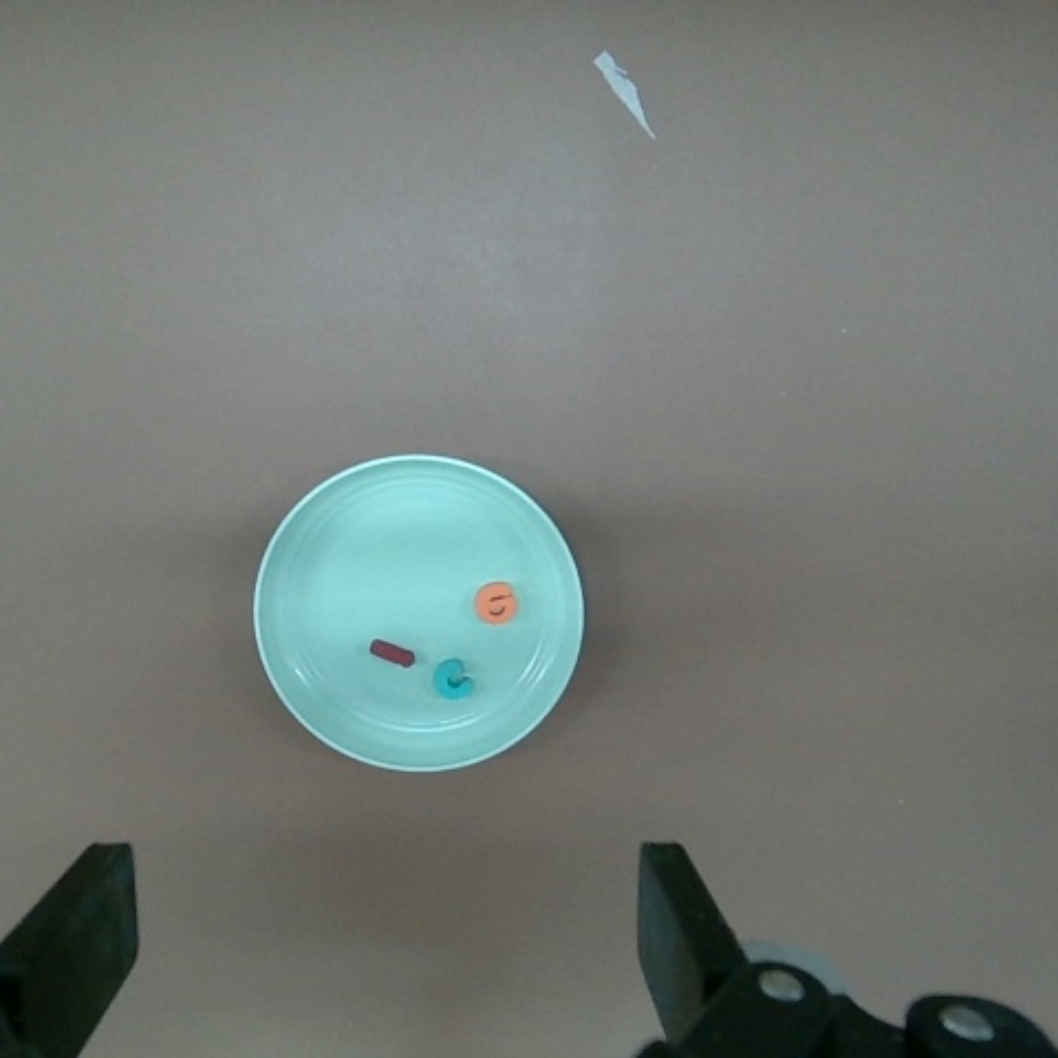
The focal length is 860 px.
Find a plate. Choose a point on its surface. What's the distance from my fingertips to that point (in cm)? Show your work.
Where the fingertips would meet: pixel (389, 861), depth ≈ 16.4 cm
Plate: pixel (384, 556), depth ≈ 52.7 cm
Ahead = object depth − fingertip depth = 52.7 − 16.4 = 36.3 cm
Right of the fingertips ≈ -2.6 cm
Down from the fingertips ≈ -5.1 cm
Distance = √(ahead² + right² + down²) = √(36.3² + (-2.6)² + (-5.1)²) = 36.7 cm
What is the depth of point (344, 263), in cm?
49.9
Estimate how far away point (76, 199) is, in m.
0.50
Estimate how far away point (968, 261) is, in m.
0.49
